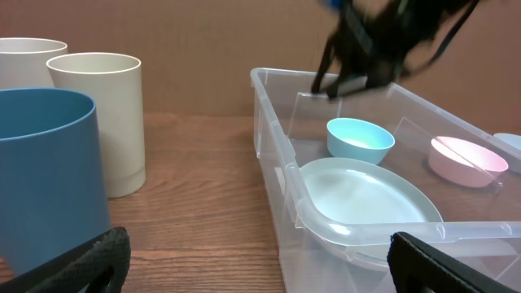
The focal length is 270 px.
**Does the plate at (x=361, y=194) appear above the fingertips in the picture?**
Yes.

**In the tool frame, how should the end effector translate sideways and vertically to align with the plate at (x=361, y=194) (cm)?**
The alignment correction needed for the plate at (x=361, y=194) in the gripper's own frame is 14.3cm to the right and 15.6cm down.

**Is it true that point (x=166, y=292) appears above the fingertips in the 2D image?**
No.

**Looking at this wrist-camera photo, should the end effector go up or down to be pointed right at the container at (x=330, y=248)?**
Shift down, then it points at the container at (x=330, y=248).

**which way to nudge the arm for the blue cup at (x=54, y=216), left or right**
Left for the blue cup at (x=54, y=216).

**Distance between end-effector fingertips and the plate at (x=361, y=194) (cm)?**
approx 32.1cm

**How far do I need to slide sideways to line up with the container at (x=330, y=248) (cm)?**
About 4.3cm to the right, I think.

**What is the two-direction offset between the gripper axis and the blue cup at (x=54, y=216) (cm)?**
The sideways and vertical offset from the gripper's axis to the blue cup at (x=54, y=216) is 15.2cm to the left and 5.9cm down.

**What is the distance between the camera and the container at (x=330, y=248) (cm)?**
Roughly 16.1cm.

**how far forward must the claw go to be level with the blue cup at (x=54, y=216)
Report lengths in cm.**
Around 8.1cm forward.

